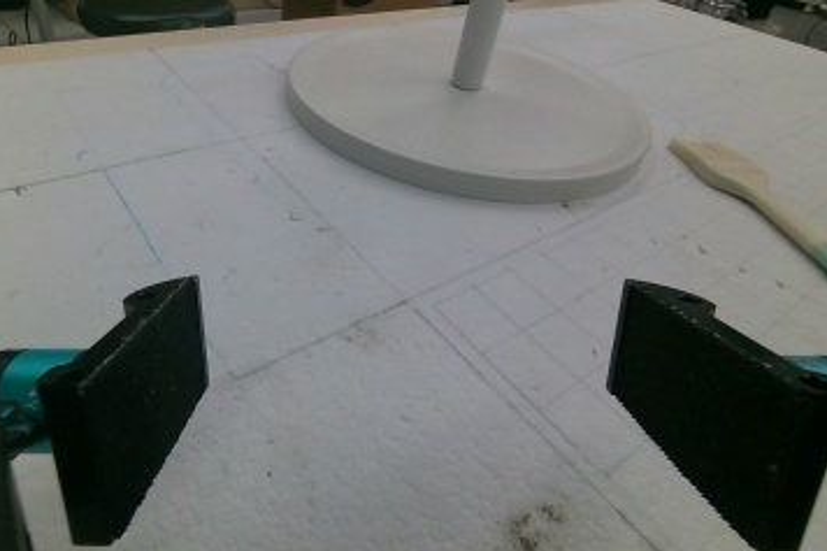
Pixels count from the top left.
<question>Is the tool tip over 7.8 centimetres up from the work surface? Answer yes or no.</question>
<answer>no</answer>
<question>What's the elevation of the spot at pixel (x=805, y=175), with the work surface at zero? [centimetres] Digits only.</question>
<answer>0.0</answer>
